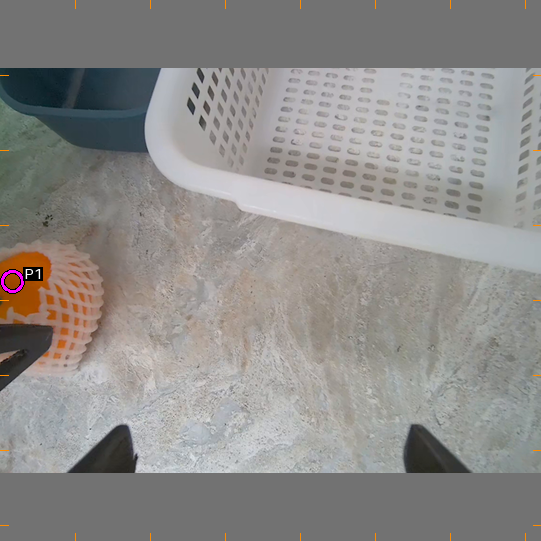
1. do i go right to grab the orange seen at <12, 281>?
no
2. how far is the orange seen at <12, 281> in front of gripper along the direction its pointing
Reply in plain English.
Along where the gripper points, the separation between its tips and the orange seen at <12, 281> is 12.7 centimetres.
